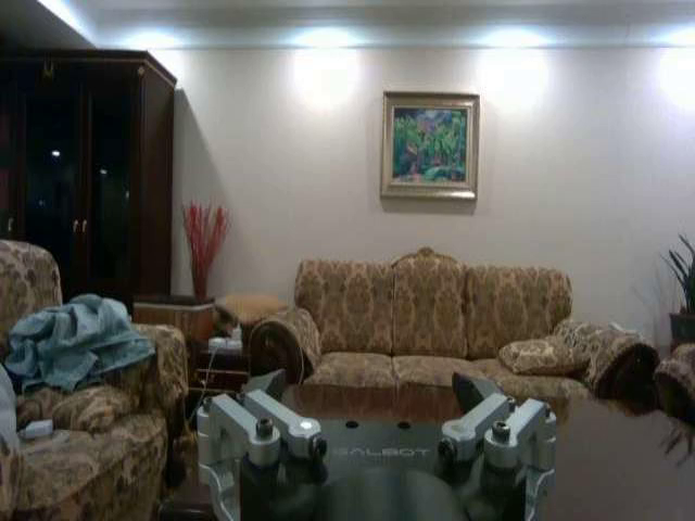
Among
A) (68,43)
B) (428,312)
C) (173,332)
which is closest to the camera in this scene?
(173,332)

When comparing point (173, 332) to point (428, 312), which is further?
point (428, 312)

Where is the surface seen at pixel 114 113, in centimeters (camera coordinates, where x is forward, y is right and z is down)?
(267.0, -180.6, -86.2)

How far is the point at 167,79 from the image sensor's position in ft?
9.658

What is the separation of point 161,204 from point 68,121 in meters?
0.781

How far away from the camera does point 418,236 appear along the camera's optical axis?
116.68 inches

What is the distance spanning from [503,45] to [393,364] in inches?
86.76

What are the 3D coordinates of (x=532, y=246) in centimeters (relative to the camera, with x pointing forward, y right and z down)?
(290.8, 149.3, -10.8)

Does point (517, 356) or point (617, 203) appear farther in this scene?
point (617, 203)

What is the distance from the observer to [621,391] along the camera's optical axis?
1948 mm

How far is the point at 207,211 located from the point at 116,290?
0.816 meters

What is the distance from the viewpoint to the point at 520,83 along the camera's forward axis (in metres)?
2.926

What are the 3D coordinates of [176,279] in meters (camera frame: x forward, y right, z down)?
(3.057, -1.523, 0.098)

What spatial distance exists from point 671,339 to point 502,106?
76.82 inches

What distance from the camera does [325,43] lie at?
3023 mm

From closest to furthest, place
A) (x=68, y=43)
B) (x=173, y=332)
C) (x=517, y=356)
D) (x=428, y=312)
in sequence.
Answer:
(x=173, y=332) < (x=517, y=356) < (x=428, y=312) < (x=68, y=43)

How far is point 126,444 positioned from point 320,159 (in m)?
2.199

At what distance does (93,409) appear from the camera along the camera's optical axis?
4.167 feet

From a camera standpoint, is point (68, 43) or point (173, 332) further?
point (68, 43)

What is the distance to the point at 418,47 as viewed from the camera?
2.977 meters

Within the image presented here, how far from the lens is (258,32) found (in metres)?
3.043

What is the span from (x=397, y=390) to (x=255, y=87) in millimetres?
2363

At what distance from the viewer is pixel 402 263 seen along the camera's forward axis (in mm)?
2725
